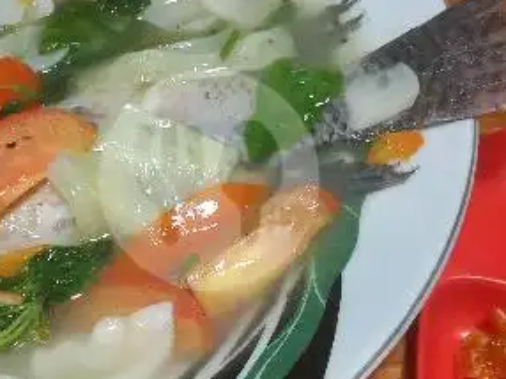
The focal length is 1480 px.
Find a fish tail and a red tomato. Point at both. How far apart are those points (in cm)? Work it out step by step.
Fish tail: at (473, 57), depth ≈ 46.3 cm
Red tomato: at (197, 227), depth ≈ 45.3 cm
Gap in the image plane ≈ 10.1 cm
Depth gap = 46.3 − 45.3 = 1.0 cm
Distance = √(gap in the image plane² + depth gap²) = √(10.1² + 1.0²) = 10.1 cm
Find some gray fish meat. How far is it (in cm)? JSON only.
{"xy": [400, 77], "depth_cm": 46.2}
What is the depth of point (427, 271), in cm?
42.5
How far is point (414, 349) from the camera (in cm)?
46.6
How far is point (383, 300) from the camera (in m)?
0.42
